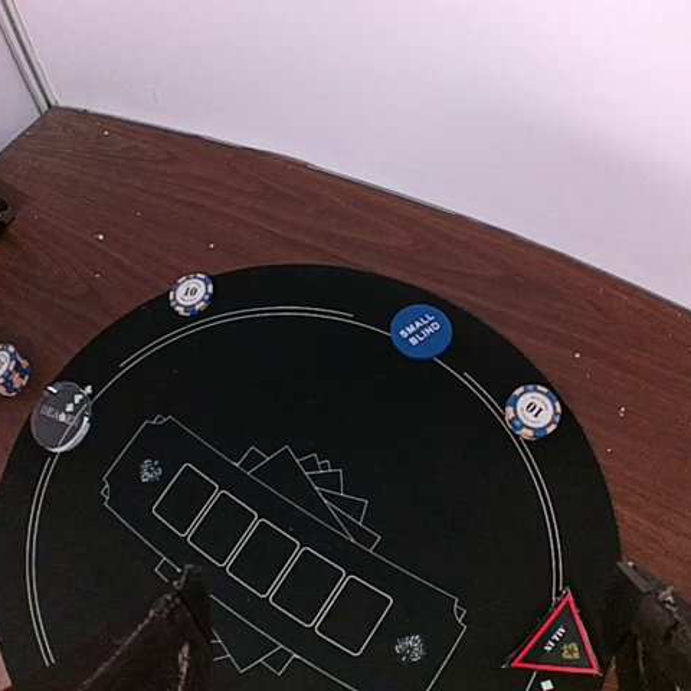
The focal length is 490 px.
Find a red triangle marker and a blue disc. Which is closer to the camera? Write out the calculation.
Red triangle marker: at (559, 647), depth ≈ 25.8 cm
Blue disc: at (421, 327), depth ≈ 38.5 cm
Compare the depths: 25.8 < 38.5
Answer: red triangle marker
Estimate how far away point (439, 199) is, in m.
0.46
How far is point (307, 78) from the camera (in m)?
0.41
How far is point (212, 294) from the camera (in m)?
0.40
